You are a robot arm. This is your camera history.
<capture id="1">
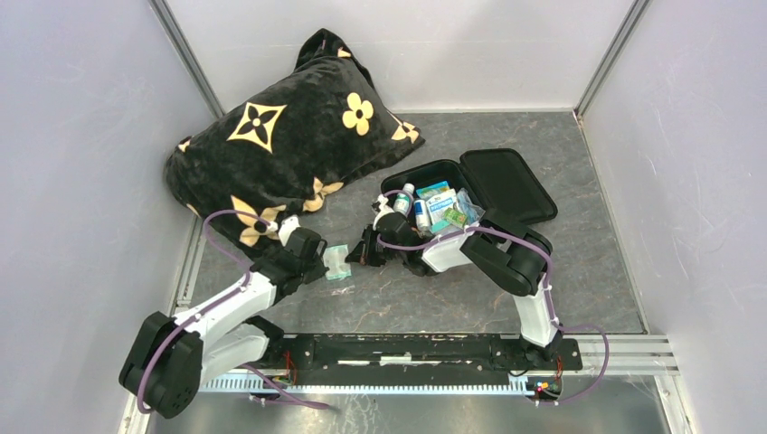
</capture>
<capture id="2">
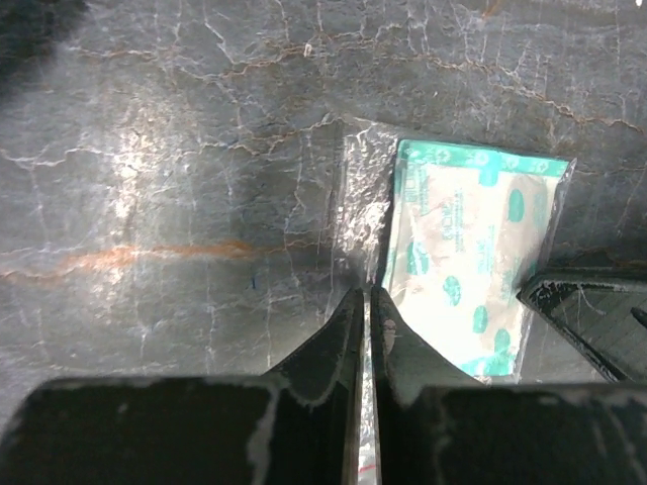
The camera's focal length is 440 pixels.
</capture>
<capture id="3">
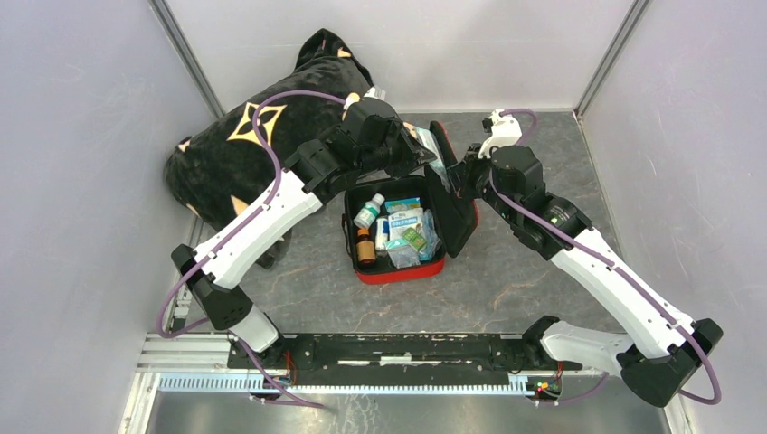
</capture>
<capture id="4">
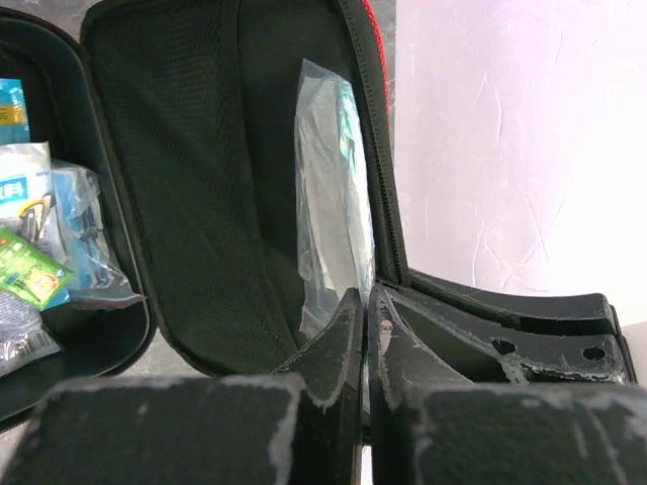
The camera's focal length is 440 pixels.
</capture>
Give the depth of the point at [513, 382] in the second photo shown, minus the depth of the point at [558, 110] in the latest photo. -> -0.397m
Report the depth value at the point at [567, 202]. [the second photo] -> 0.161m
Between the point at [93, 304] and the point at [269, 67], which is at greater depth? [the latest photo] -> the point at [93, 304]
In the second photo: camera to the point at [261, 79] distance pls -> 0.130m
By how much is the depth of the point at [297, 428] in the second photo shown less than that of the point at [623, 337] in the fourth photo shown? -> 0.129m
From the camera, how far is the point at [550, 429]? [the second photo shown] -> 0.030m
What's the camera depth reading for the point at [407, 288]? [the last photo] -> 0.189m
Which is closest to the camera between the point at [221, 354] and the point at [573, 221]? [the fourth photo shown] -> the point at [221, 354]
